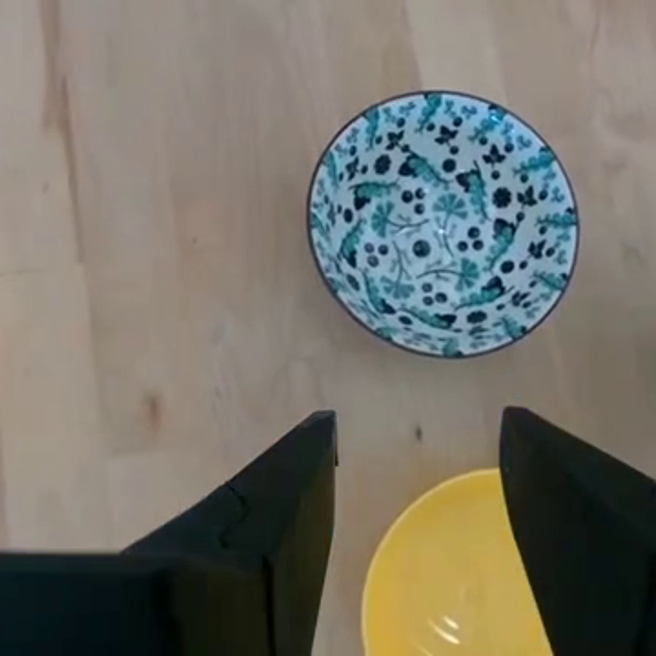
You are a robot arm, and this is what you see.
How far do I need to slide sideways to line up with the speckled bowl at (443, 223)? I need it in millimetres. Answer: Right by 33 millimetres.
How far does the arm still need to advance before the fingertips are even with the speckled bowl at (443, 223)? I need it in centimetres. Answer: 20.7 centimetres.
